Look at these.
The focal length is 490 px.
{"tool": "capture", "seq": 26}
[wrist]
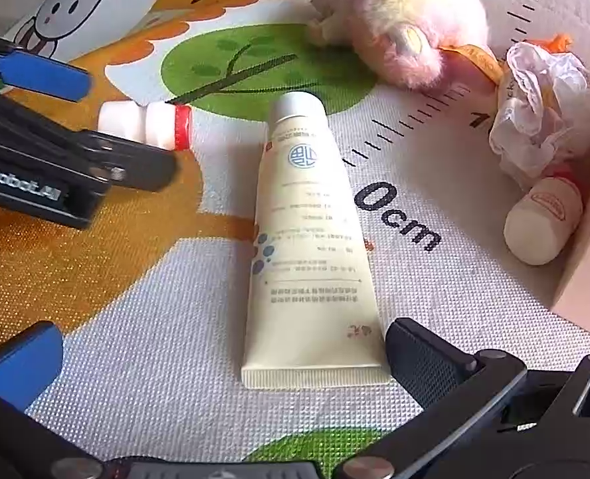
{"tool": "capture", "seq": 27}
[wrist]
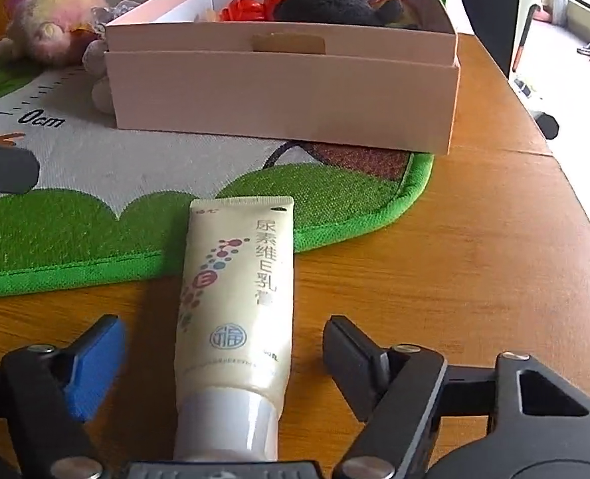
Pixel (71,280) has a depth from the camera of 7.3 inches.
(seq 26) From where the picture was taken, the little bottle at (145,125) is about 8.5 inches away.
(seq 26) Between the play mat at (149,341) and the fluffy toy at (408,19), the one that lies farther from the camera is the fluffy toy.
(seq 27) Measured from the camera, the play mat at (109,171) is 9.9 inches away.
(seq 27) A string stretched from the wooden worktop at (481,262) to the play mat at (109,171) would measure 7.6 inches.
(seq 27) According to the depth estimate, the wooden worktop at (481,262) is 8.1 inches from the camera.
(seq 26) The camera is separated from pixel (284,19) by 14.3 inches.
